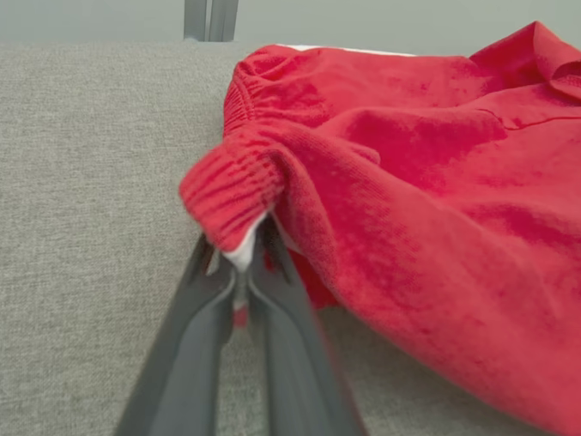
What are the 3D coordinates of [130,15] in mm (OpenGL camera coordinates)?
(-220, 284, -544)

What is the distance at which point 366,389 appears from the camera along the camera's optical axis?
0.143m

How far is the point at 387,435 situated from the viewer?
13.5 centimetres

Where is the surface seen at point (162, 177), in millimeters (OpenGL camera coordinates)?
(-58, 19, -186)

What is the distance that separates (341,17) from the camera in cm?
65.7

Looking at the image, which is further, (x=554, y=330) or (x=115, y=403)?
(x=554, y=330)

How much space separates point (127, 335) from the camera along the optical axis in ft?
0.436

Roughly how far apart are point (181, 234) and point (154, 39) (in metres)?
0.517

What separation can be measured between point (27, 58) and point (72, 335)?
0.217 meters

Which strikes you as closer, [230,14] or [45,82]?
[45,82]

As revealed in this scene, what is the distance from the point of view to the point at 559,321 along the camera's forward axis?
0.161m

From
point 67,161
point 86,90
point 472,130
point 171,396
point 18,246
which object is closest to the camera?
point 171,396

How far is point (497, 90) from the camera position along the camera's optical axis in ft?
0.928

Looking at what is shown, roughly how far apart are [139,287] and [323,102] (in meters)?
0.119

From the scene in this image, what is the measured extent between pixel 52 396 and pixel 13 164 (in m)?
0.110

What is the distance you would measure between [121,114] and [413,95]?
165 millimetres

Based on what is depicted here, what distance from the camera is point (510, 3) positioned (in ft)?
2.468

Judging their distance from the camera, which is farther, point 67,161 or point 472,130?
point 472,130

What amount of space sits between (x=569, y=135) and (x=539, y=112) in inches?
0.91

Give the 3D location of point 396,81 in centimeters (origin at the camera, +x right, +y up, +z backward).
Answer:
(6.0, 7.9, -24.8)

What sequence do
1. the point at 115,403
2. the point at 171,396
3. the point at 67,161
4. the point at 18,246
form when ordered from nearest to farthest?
the point at 171,396
the point at 115,403
the point at 18,246
the point at 67,161

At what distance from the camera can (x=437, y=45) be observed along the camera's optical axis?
75.9cm

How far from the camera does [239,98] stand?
0.200m
